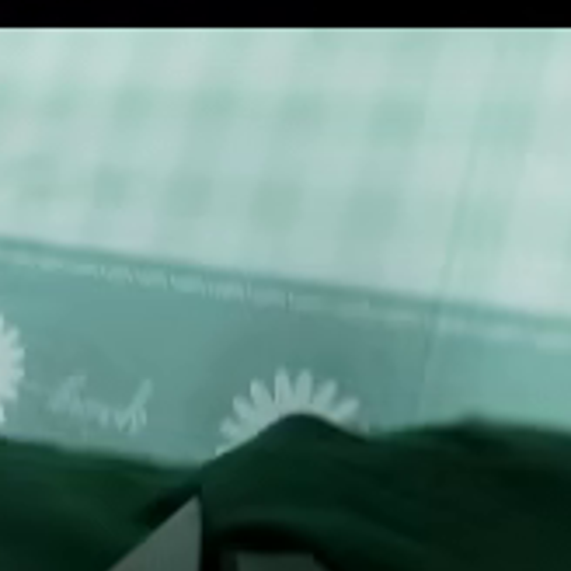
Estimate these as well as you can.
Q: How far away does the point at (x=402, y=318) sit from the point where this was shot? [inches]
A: Close to 23.2 in.
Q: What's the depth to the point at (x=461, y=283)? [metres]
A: Depth: 0.584 m.
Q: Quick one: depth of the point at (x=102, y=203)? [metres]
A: 0.697 m, roughly.
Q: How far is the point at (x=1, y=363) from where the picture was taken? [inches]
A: Looks like 27.2 in.
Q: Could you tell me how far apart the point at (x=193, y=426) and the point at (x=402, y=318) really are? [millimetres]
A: roughly 180 mm
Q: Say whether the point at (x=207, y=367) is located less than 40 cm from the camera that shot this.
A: No
